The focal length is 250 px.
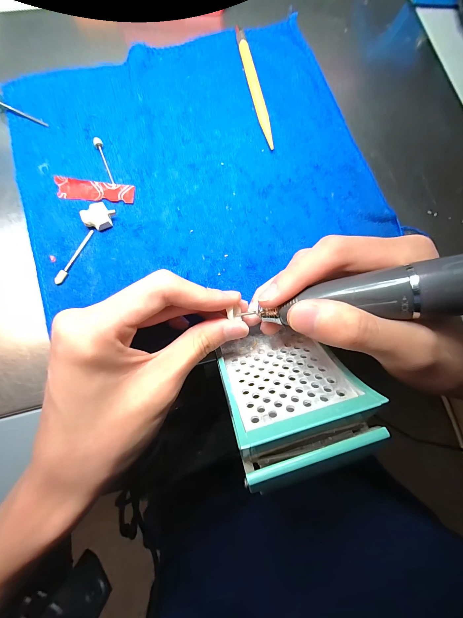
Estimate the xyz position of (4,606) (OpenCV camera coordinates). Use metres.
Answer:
(-0.124, 0.163, 0.138)

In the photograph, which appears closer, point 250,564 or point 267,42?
point 267,42

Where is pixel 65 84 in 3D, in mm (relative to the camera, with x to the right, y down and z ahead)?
(-146, -198, 222)

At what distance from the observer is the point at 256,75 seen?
0.749 ft

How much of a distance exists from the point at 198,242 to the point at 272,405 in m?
0.13

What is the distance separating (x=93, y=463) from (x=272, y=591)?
26.3cm

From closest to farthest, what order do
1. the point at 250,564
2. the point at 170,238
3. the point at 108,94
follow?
the point at 170,238 < the point at 108,94 < the point at 250,564

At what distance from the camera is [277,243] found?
20.6 cm

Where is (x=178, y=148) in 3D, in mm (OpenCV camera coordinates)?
(-45, -137, 214)

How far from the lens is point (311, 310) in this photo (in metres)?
0.12

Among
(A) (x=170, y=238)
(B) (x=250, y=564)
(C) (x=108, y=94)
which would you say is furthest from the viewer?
(B) (x=250, y=564)

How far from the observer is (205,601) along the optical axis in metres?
0.25

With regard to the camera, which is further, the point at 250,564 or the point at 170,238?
the point at 250,564

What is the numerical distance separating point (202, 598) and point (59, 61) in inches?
27.90

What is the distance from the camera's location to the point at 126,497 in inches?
10.10

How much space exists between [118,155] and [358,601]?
42.1 centimetres

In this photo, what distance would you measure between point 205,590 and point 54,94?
49.8 cm

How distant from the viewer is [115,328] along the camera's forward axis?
0.12 m

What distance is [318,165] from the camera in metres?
0.22

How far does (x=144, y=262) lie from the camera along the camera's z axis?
0.20 metres

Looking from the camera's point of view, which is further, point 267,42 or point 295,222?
point 267,42

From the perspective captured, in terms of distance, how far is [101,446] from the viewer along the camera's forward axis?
12.1 cm

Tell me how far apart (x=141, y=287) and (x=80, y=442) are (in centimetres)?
7.8
